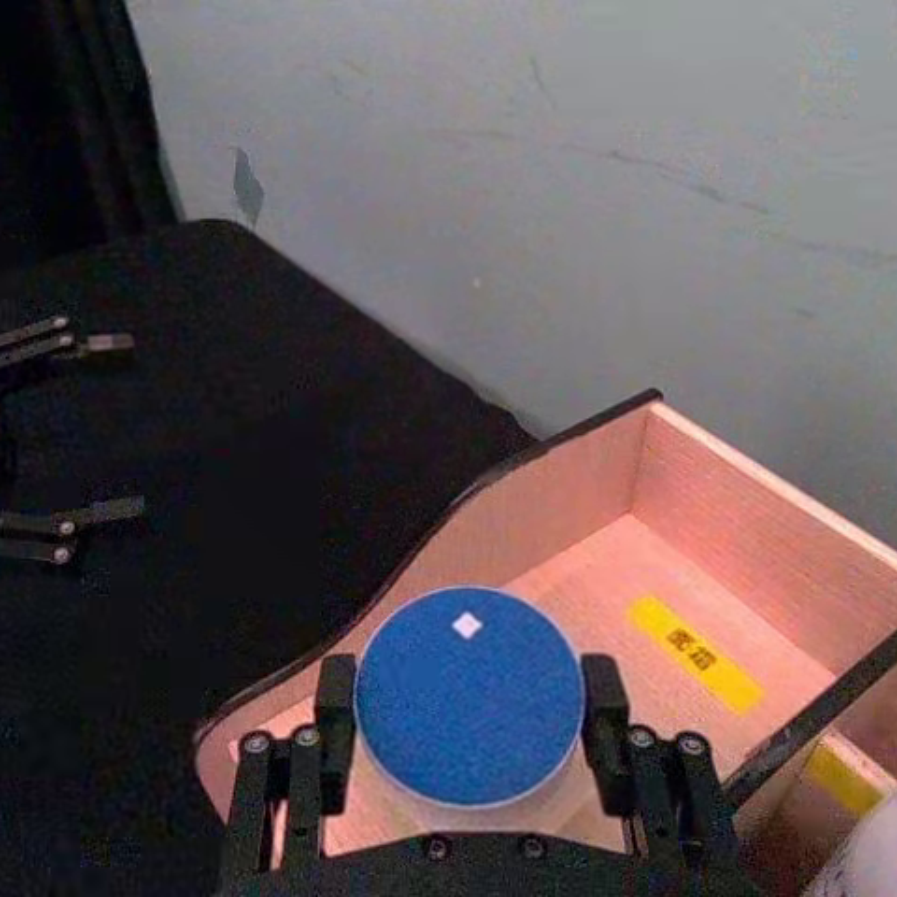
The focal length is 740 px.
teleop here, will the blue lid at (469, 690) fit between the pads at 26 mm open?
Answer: no
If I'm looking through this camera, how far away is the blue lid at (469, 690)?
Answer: ~150 mm
